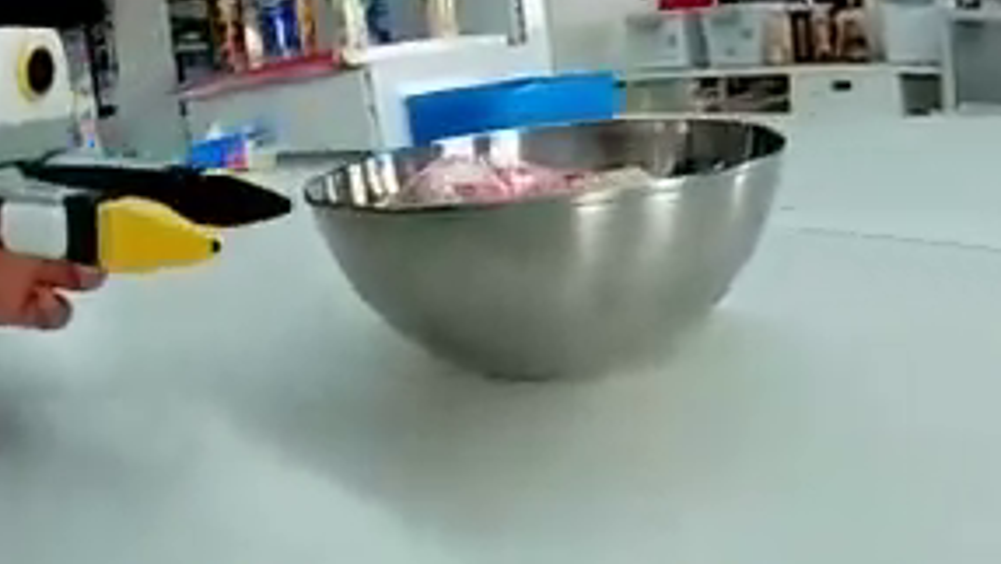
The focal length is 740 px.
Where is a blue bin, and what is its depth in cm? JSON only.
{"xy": [547, 99], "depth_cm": 103.5}
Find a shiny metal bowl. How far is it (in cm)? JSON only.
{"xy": [547, 285], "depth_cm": 23.0}
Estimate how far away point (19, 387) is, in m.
0.349
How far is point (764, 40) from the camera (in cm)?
244.9
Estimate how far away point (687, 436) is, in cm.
24.4
